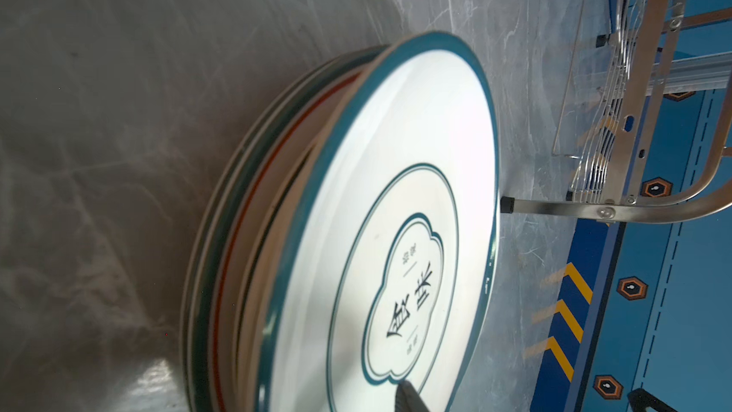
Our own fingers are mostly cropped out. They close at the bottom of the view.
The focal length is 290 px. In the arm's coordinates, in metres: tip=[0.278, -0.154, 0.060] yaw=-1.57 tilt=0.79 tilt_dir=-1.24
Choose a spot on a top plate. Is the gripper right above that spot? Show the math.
Top plate: at (408, 137)
Where the gripper would land: (330, 385)
Error right in the picture: about 0.037 m
Error up in the picture: about 0.079 m
Picture right, in the arm's axes = (cos(yaw), sin(yaw)) = (cos(-1.57), sin(-1.57)) = (0.001, -1.000)
Picture up, in the arm's axes = (-sin(yaw), cos(yaw)) = (1.000, 0.001)
Move = error right * picture right + error up * picture up = 0.037 * (0.001, -1.000) + 0.079 * (1.000, 0.001) = (0.079, -0.037) m
New position = tip + move = (0.278, -0.154) + (0.079, -0.037) = (0.357, -0.191) m
Distance to move = sqrt(0.079^2 + (-0.037)^2) = 0.087 m
Lined up (within 0.02 m)? 0.087 >= 0.02, so no
